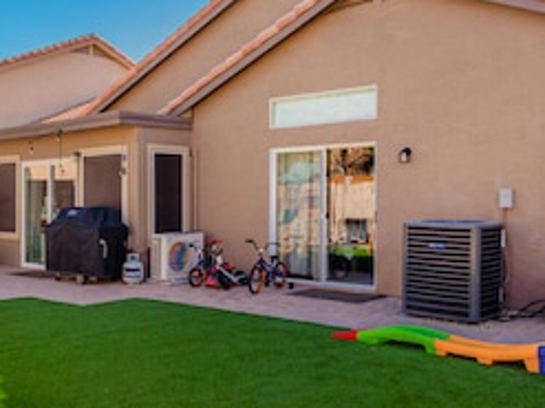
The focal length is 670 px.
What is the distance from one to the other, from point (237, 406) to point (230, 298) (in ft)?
16.9

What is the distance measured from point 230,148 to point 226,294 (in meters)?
2.75

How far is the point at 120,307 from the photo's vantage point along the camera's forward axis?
904 centimetres

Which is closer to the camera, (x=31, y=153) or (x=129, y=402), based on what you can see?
(x=129, y=402)

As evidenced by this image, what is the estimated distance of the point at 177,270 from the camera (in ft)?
38.3

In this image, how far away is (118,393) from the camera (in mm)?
5082

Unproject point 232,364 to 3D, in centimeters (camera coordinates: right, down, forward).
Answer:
(-38, 146, 604)

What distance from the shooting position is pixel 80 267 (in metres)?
11.6

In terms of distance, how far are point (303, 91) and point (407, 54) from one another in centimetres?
184

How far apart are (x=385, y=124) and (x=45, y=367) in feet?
20.1

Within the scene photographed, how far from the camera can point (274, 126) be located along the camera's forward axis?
11.3 metres

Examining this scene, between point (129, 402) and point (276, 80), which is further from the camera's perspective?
point (276, 80)

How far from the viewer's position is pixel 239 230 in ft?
38.4

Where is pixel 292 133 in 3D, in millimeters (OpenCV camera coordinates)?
(285, -1160, 11005)

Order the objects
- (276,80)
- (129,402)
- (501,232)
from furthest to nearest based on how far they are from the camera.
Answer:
(276,80)
(501,232)
(129,402)

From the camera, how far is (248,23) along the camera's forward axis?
15143 mm

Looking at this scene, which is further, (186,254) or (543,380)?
(186,254)

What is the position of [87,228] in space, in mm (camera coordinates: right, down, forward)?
(-3315, 426, 11567)

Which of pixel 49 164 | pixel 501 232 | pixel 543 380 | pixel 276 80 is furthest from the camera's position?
pixel 49 164

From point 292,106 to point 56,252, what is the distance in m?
5.12

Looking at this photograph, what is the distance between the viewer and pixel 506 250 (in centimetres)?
898

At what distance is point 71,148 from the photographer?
12870 mm

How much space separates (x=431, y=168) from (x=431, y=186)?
246 millimetres
